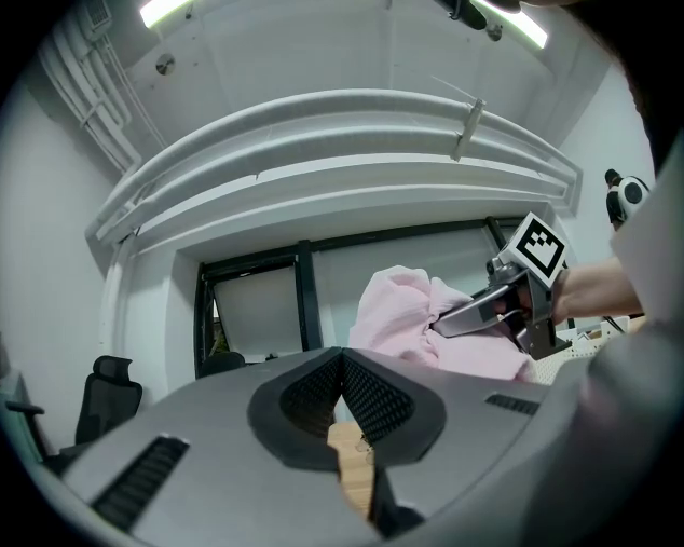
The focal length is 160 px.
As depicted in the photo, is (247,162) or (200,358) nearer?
(247,162)

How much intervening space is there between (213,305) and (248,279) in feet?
1.363

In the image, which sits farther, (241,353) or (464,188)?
(241,353)

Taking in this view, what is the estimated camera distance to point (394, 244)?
3.941ft

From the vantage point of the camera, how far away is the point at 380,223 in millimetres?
1092

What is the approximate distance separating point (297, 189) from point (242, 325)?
44.73 inches

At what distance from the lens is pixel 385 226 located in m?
1.129

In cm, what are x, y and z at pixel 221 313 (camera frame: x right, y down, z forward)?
(-103.7, 34.8, 119.9)

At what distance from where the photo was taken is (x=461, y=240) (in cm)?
119.1

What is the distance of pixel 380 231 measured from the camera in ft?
3.858

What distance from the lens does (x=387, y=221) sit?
1079 millimetres

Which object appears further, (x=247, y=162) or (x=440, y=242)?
(x=440, y=242)

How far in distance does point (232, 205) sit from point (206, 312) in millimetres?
852

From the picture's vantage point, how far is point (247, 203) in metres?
0.937

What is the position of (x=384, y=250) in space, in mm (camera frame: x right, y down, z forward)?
(318, -170, 1188)

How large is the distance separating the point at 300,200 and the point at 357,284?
671mm

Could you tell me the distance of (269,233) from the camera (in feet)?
3.189
